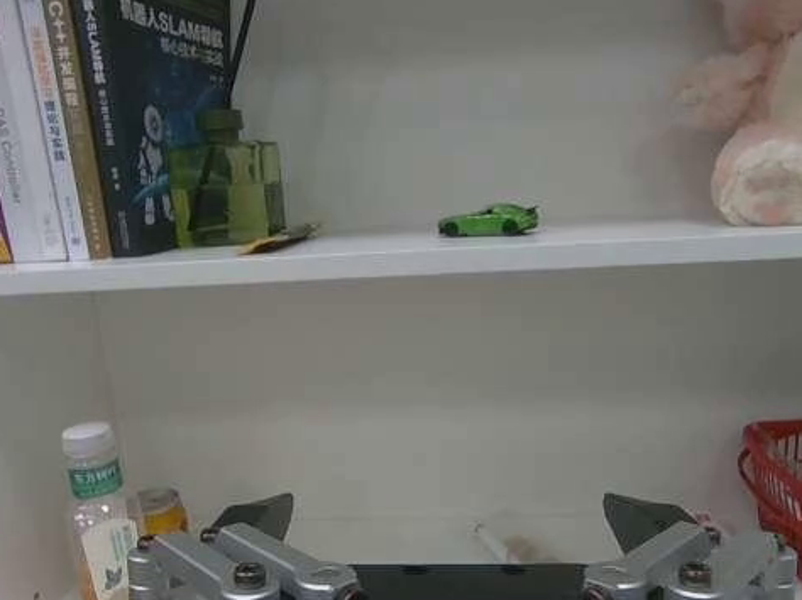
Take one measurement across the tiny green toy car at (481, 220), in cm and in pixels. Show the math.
Physical size ≈ 7.9 cm
Edge pixels: (440, 222), (538, 219)
Size in the image = √((538 − 440)² + (222 − 219)²) = 98 px
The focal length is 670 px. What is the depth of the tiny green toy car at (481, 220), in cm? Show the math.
Distance = focal length × physical size / size in the image = 670 × 7.9 / 98 = 54.0 cm
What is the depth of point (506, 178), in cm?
68.5
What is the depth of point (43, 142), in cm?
52.6
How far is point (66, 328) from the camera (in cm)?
70.1
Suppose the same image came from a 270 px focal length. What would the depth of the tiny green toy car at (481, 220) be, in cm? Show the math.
Distance = focal length × physical size / size in the image = 270 × 7.9 / 98 = 21.8 cm
